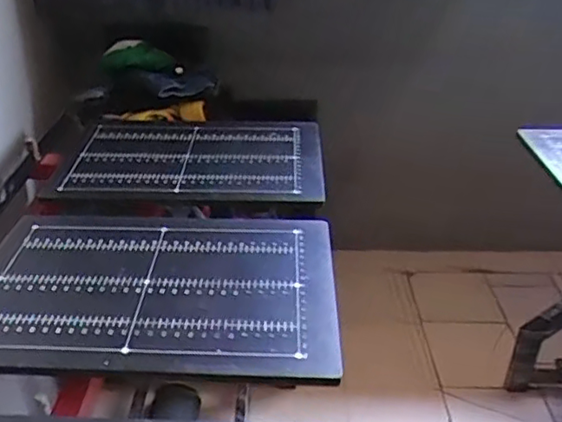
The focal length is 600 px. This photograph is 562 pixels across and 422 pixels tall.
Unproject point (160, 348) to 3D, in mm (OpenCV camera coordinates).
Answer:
(-179, 205, 882)

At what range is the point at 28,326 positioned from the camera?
0.92 metres

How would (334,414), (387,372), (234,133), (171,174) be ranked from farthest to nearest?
(387,372) → (334,414) → (234,133) → (171,174)

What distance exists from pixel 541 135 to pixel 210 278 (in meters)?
1.04

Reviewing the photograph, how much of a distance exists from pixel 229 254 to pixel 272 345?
0.801ft

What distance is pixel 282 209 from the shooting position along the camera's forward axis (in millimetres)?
1264

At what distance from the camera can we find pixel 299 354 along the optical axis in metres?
0.88

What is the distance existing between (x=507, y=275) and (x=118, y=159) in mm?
1847

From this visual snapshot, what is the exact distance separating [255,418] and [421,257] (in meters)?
1.24

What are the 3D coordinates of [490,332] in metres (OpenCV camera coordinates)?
(0.791, 0.461, 2.308)

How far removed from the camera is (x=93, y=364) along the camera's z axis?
0.85 metres

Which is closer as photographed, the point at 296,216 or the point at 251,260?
the point at 251,260

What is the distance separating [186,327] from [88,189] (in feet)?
1.77

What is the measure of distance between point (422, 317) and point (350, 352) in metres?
0.44

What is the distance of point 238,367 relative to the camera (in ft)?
2.76

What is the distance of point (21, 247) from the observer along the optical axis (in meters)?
1.10

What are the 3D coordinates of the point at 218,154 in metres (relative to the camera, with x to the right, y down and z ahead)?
(-0.154, -0.139, 1.475)

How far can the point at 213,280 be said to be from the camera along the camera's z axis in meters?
1.02

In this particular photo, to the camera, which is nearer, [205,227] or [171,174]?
[205,227]

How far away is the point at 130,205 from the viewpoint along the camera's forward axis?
126.4cm

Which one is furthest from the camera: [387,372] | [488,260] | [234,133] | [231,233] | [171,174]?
[488,260]

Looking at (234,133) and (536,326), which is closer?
(234,133)

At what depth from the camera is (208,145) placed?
4.974 ft
